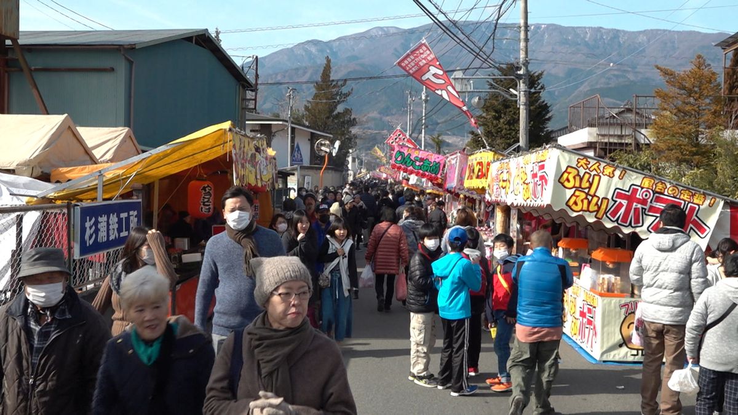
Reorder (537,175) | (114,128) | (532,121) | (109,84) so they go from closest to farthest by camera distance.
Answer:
(537,175) → (114,128) → (109,84) → (532,121)

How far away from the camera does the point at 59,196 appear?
7.63m

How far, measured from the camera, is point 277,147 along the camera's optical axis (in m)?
43.6

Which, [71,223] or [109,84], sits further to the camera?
[109,84]

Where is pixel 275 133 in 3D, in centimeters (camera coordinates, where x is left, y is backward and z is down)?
(599, -4022, -472)

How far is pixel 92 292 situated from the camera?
23.2 ft

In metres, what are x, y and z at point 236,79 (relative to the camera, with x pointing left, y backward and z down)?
(5.63, -26.75, -5.46)

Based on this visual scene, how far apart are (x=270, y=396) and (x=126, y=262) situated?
288cm

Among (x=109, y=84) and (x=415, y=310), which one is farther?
(x=109, y=84)

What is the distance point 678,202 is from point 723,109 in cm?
1457

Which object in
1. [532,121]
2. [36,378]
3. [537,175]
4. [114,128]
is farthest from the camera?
[532,121]

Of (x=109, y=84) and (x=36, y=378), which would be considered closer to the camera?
(x=36, y=378)

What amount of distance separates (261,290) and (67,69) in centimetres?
1619

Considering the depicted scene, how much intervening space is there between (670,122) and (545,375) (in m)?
14.9

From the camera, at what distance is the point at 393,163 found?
2075cm

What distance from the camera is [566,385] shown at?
6.97 metres

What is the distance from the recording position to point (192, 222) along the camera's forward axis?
12.7 meters

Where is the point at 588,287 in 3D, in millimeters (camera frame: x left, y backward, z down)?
(-2876, -8234, 1046)

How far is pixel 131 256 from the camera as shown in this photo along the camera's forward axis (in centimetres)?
497

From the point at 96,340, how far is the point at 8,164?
303 inches

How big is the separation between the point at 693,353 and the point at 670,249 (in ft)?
3.28

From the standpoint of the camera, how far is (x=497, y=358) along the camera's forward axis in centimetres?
768

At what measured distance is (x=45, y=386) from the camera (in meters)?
3.31
